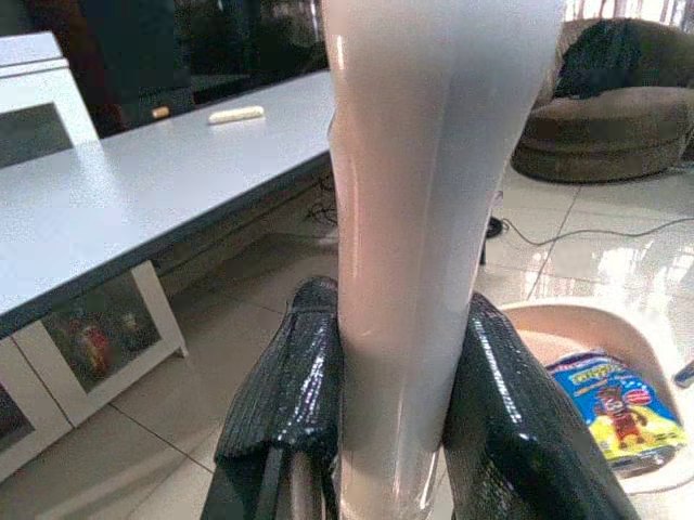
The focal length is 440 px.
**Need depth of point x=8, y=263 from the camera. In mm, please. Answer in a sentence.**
From where the picture was taken, point x=8, y=263 is about 453 mm away.

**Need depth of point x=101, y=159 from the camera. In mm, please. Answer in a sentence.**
From where the picture was taken, point x=101, y=159 is about 828 mm away.

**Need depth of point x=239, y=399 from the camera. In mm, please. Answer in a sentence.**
From where the picture was taken, point x=239, y=399 is about 67 mm away.

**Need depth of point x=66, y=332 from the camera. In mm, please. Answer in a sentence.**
From where the picture was taken, point x=66, y=332 is about 1058 mm away.

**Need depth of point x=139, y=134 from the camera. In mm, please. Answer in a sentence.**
From where the picture was taken, point x=139, y=134 is about 990 mm away.

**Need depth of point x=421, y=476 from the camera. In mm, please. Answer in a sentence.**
From where the picture was taken, point x=421, y=476 is about 89 mm away.

